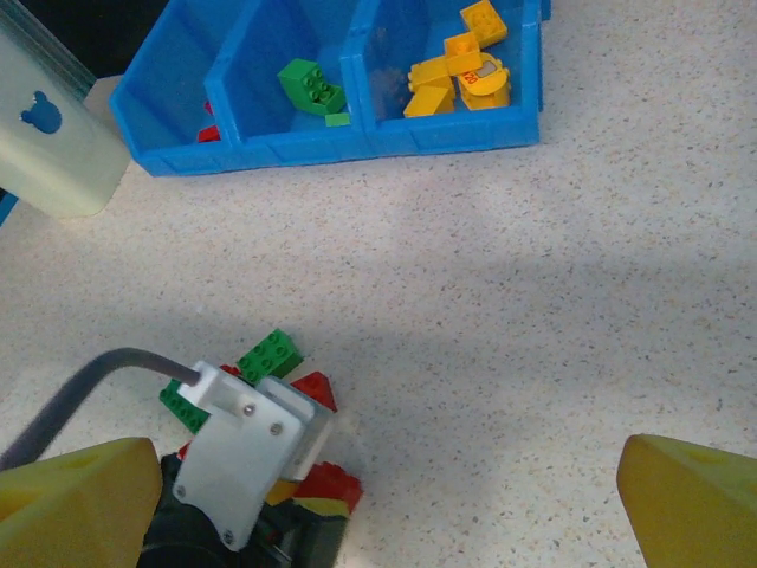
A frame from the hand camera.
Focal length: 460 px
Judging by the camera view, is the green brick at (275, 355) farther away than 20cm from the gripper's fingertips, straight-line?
Yes
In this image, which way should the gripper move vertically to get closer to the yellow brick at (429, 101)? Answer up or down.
Up
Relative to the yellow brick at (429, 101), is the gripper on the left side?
Yes
